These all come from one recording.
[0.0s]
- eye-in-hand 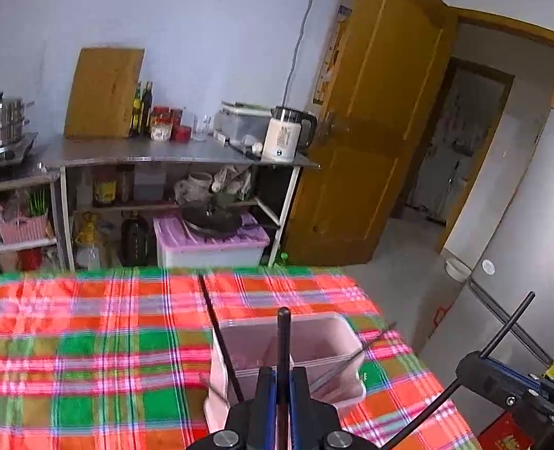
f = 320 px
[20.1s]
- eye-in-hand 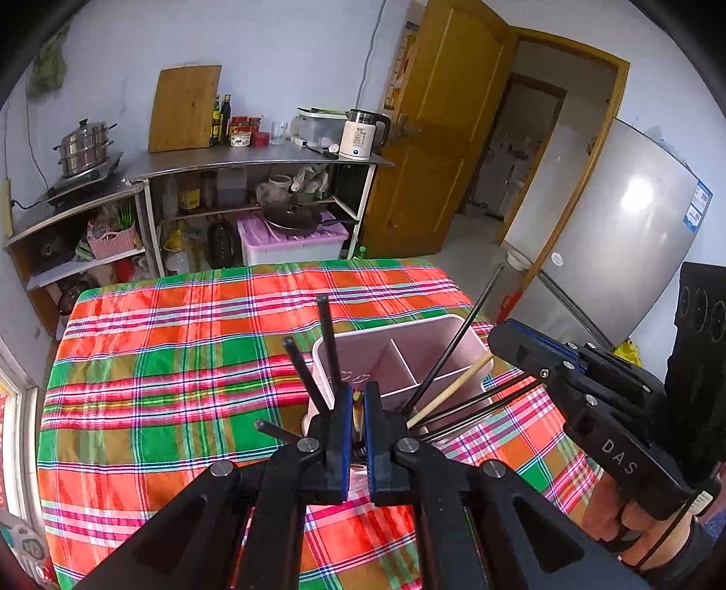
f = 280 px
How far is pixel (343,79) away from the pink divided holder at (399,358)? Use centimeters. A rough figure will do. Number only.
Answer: 164
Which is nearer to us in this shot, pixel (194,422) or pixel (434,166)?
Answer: pixel (194,422)
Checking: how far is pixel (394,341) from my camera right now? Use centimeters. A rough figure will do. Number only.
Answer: 24
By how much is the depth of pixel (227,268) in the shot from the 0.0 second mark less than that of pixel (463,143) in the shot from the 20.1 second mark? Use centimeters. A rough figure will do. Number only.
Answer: 84
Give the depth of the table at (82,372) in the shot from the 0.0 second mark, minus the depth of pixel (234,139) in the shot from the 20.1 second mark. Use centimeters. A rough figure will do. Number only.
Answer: -71
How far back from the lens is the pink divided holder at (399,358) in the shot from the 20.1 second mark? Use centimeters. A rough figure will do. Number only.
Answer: 23
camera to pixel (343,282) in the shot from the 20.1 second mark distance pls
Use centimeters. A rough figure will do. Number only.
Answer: 49
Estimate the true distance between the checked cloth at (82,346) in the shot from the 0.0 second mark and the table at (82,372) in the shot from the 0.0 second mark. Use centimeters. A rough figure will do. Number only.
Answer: 5
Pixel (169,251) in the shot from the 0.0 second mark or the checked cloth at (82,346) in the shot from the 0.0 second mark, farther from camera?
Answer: pixel (169,251) in the shot from the 0.0 second mark
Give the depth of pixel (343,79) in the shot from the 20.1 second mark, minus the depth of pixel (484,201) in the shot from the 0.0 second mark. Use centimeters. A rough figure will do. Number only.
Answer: -139
